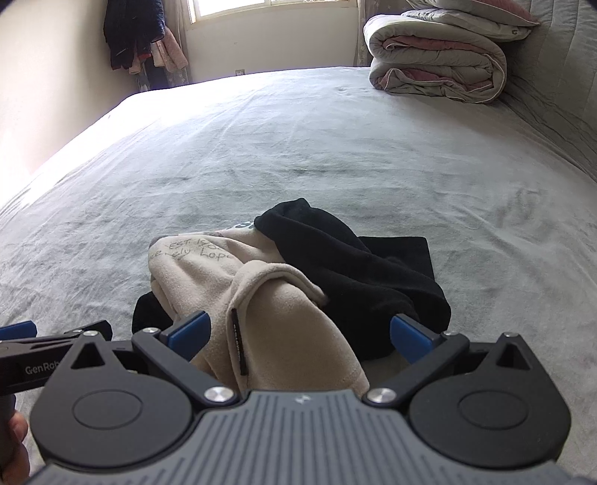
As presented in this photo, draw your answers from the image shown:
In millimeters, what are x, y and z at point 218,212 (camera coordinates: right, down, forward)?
(-118, -51, 389)

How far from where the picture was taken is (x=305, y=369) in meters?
0.142

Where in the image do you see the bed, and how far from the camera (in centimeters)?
(335, 149), 49.6 centimeters

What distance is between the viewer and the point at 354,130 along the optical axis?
1.816ft

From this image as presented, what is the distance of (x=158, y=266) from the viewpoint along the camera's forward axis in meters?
0.208

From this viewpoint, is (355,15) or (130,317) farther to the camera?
(355,15)

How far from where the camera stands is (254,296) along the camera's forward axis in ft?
0.510

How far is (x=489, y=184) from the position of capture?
38.3cm

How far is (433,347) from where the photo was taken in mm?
88

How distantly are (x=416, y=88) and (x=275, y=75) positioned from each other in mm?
685

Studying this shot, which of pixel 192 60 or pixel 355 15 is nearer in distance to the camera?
pixel 355 15

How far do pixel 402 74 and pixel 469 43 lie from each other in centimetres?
28.9

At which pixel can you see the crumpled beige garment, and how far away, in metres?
[261, 298], 0.155 metres

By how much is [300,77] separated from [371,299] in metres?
1.141

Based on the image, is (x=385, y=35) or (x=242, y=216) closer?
(x=242, y=216)

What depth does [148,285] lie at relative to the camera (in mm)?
296

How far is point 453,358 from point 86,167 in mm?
959

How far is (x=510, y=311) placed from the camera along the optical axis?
0.226m

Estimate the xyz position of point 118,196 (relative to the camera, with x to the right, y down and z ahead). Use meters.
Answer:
(-0.371, -0.105, 0.470)
